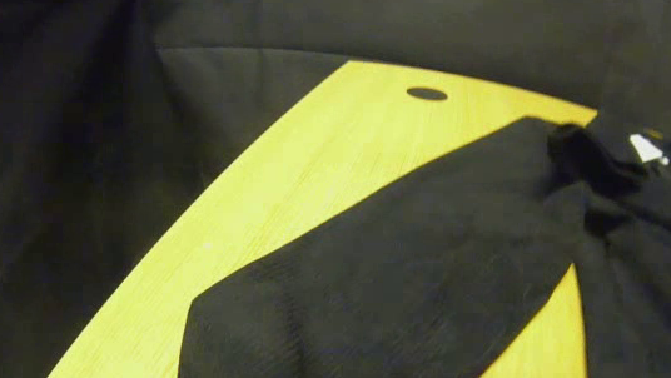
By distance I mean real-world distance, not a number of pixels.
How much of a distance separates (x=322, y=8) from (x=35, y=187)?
587 mm

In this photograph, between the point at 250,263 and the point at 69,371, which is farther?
the point at 250,263

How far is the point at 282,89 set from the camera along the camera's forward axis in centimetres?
77.5

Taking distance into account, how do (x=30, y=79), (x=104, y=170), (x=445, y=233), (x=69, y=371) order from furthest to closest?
(x=104, y=170)
(x=30, y=79)
(x=445, y=233)
(x=69, y=371)

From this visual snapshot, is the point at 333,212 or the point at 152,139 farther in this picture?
the point at 152,139

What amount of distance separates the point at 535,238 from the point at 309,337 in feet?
0.546

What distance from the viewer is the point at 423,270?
20.8cm

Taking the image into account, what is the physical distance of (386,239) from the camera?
229mm

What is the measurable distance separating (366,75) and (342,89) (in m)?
0.079

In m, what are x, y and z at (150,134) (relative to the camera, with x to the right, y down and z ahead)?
(-0.363, -0.141, 0.737)

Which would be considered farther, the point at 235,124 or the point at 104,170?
the point at 235,124

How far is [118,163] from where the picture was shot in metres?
0.642

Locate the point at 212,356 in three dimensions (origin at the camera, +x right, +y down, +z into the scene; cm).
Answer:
(-5.3, 8.0, 15.1)

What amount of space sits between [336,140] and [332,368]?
0.778 ft

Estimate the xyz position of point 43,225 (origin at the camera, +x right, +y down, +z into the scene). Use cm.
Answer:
(-42.1, 3.5, 46.3)

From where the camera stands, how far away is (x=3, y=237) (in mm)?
386

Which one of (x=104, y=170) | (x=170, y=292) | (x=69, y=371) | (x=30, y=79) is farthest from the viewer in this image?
(x=104, y=170)

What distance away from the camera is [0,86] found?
37.1cm

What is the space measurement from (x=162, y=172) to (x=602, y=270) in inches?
30.90

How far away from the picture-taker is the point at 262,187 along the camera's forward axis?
278mm

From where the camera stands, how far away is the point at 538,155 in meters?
0.331

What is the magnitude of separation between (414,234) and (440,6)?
573 millimetres

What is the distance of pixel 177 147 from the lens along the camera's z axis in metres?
0.835
